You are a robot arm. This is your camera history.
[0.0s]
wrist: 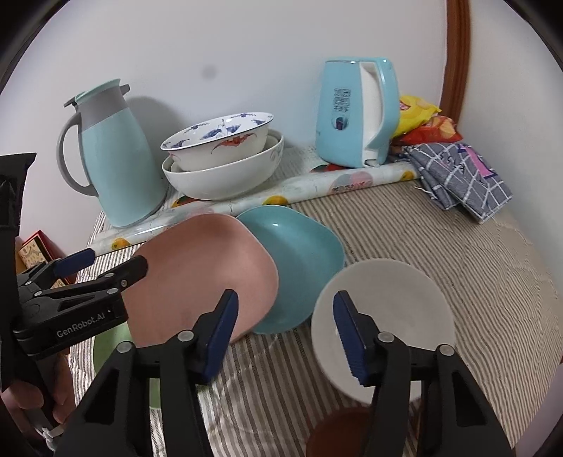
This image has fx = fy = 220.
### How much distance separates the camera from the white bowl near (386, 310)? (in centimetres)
18 cm

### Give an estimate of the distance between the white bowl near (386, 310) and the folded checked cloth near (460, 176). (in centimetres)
32 cm

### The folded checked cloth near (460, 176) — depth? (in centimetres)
29 cm

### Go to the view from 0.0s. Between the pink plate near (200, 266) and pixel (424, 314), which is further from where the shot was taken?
the pink plate near (200, 266)

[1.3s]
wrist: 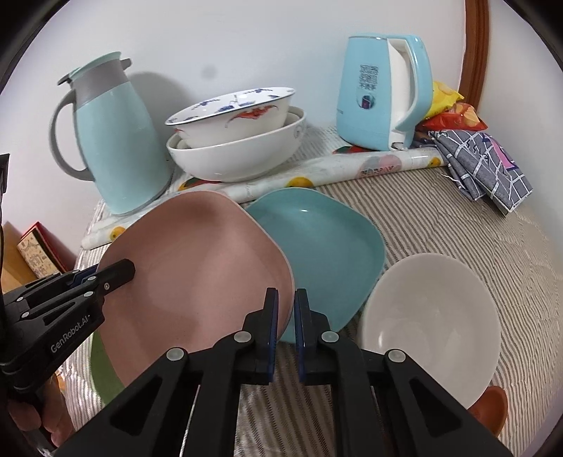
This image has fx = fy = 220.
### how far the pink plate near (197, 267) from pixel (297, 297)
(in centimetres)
9 cm

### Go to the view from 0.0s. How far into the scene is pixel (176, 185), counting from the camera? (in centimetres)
27 cm

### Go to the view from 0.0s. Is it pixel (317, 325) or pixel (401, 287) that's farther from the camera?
pixel (401, 287)

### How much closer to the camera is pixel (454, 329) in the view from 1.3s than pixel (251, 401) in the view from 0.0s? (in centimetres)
2 cm

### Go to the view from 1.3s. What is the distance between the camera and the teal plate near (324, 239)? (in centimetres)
21 cm

